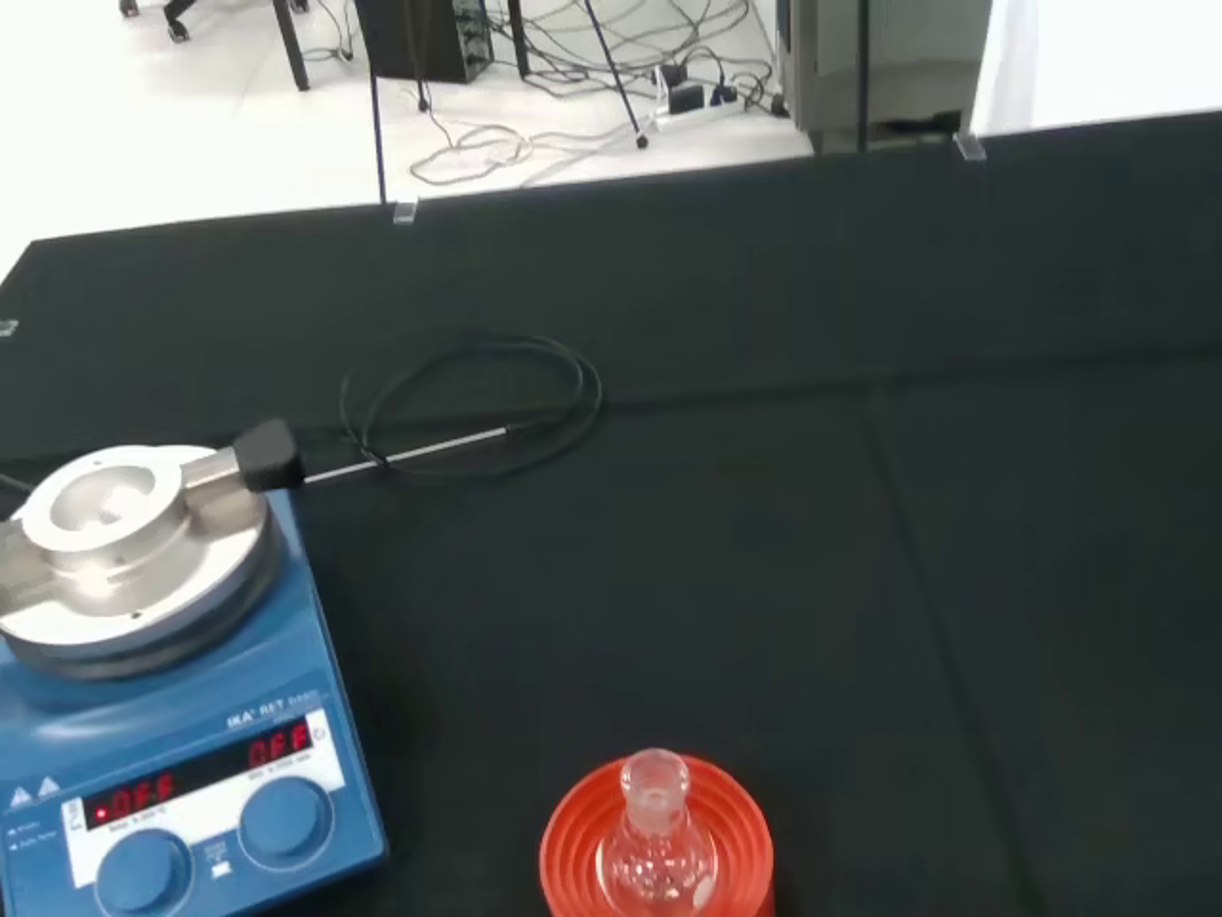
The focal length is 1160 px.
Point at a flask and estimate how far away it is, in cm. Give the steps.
Position in the image: (653, 841)
Endpoints: (611, 832), (709, 832)
Apparent size = 709 − 611 = 98 px
Actual size ≈ 4.0 cm
Distance from the camera = focal length × actual size ÷ apparent size = 1160 × 4.0 ÷ 98 = 47.3 cm
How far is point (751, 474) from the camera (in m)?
0.719
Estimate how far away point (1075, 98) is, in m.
1.457
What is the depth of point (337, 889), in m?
0.531
